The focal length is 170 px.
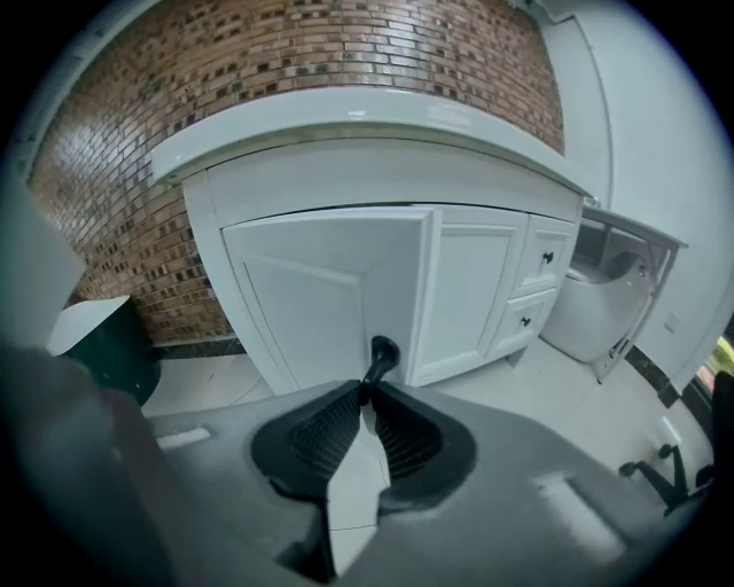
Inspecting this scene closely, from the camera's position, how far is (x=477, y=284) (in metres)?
0.331

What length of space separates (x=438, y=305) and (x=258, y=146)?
1.275ft

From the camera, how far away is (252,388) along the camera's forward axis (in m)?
0.594

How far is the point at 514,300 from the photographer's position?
1.266 feet

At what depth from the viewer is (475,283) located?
1.077ft

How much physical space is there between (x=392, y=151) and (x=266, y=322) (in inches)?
13.07

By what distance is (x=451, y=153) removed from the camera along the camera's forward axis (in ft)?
0.640

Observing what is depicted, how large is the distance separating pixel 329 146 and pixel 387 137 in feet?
0.236

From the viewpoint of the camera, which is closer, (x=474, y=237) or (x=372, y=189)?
(x=372, y=189)

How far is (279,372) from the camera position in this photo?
1.129ft

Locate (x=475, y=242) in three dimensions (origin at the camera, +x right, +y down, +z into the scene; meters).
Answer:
(0.195, -0.091, 0.280)

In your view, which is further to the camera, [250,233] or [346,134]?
[250,233]

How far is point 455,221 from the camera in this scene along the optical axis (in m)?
0.254

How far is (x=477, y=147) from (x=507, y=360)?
84.4 cm

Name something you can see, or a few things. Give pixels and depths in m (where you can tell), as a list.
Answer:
- closed panel (477, 286): 0.333 m
- cabinet door (327, 286)

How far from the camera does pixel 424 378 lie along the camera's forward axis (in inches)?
18.80

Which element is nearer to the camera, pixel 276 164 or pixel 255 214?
pixel 276 164

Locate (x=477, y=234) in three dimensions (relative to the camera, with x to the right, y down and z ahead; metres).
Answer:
(0.196, -0.104, 0.272)
